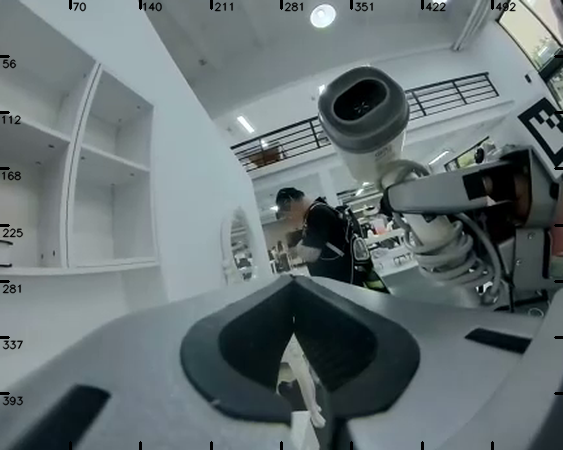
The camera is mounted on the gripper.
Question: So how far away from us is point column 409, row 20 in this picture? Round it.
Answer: 2.5 m.

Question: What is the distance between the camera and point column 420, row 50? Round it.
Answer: 2.7 m.

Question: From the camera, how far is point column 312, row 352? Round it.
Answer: 0.1 m.

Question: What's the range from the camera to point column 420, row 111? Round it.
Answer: 3.2 m.

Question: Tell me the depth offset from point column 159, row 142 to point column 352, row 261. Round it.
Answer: 0.3 m.

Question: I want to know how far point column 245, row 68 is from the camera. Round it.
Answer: 3.5 m.

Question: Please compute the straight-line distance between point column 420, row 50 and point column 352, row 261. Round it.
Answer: 5.1 m.

